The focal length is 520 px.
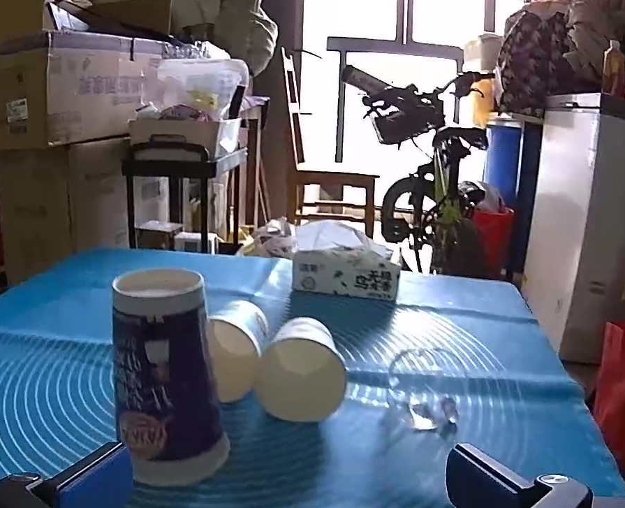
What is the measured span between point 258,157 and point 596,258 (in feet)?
4.287

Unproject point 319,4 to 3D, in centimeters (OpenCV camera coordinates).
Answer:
(4.2, -136.7, 261.8)

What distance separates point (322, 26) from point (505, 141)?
1279mm

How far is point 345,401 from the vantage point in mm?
399

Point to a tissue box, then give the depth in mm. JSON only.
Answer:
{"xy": [345, 270], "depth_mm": 618}

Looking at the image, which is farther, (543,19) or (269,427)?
(543,19)

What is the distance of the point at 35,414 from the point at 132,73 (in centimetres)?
92.0

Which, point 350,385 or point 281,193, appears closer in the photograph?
point 350,385

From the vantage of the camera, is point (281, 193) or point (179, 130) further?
point (281, 193)

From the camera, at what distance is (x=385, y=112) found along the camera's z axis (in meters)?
1.635

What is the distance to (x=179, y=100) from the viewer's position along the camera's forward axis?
1.012 m

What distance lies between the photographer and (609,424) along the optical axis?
936mm

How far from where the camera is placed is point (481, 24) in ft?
9.382

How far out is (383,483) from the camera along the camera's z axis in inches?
11.97

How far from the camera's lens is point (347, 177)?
2053 millimetres

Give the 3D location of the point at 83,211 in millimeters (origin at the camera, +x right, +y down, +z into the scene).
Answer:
(-465, -98, 994)

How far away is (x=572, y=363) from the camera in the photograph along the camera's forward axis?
4.724 ft

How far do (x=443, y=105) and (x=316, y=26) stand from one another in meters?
1.429
